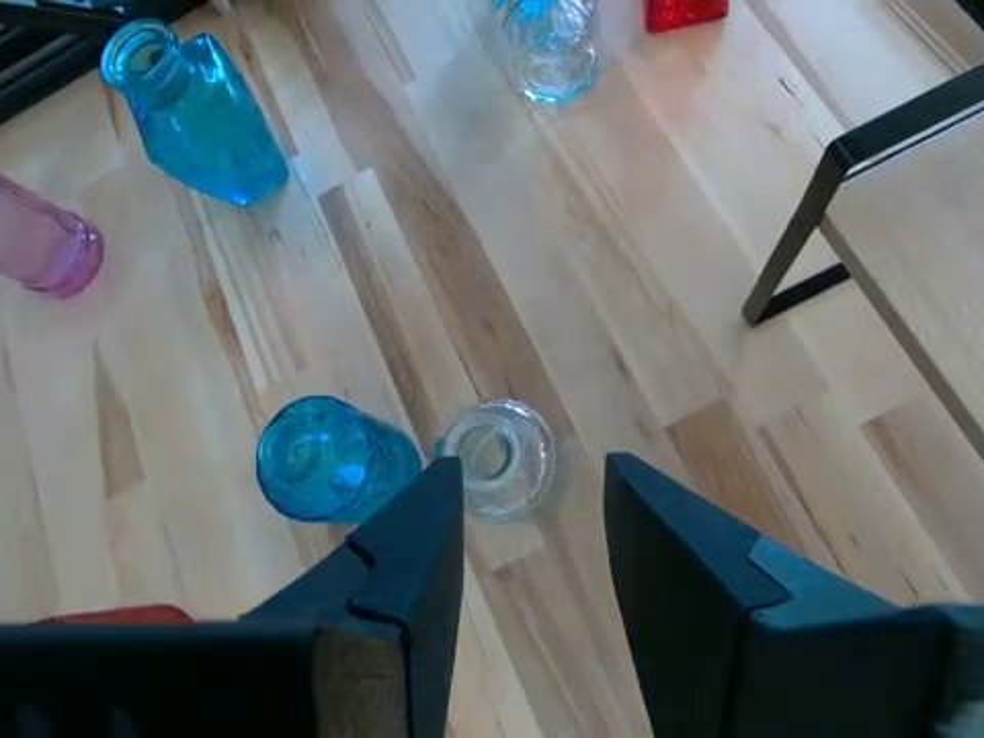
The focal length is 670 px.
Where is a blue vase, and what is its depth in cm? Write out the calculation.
Location: (324, 456)
Edges: (306, 522), (362, 410)
Apparent span = √((362 − 306)² + (522 − 410)²) = 125 px
Actual span ≈ 6.0 cm
Distance from the camera = focal length × actual span ÷ apparent span = 670 × 6.0 ÷ 125 = 32.2 cm
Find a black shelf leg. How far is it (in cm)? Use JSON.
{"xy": [788, 244], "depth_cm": 27.6}
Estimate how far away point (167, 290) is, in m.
0.48
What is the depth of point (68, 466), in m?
0.46
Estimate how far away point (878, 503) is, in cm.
34.1
